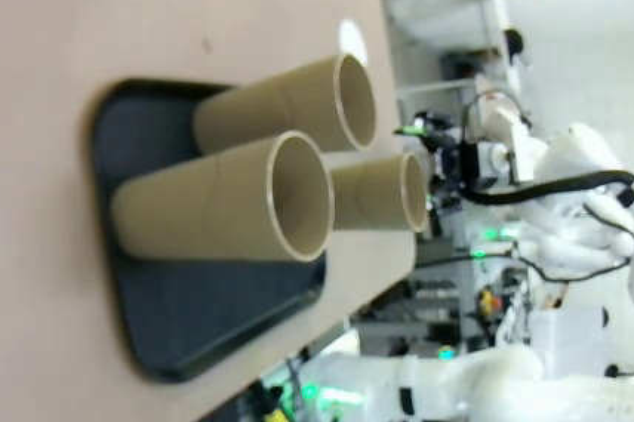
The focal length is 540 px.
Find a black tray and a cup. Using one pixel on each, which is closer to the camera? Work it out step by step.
Black tray: pixel (190, 310), depth ≈ 48.5 cm
Cup: pixel (249, 202), depth ≈ 32.3 cm
Compare the depths: 32.3 < 48.5
Closer to the camera: cup
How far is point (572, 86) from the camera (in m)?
4.292
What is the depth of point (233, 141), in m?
0.474
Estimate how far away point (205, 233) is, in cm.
35.3
